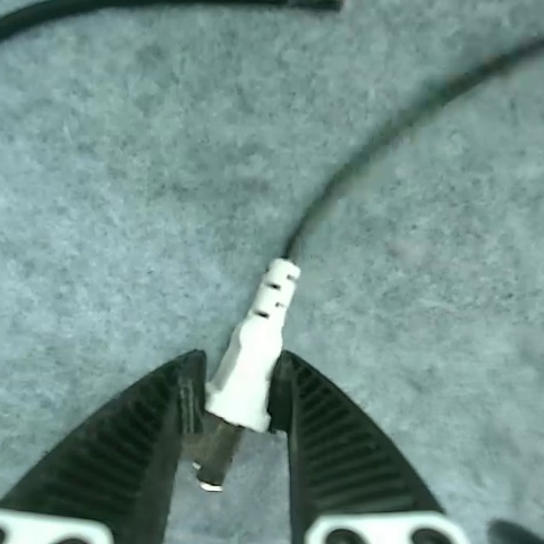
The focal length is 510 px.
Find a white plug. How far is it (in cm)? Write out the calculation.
Location: (237, 391)
Endpoints: (234, 424), (264, 274)
Span in the image = √((264 - 234)² + (424 - 274)²) = 153 px
Real span ≈ 3.6 cm
Distance = focal length × real span / span in the image = 510 × 3.6 / 153 = 12.0 cm
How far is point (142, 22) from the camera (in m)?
0.123
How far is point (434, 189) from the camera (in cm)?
12.9
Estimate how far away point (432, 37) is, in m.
0.127
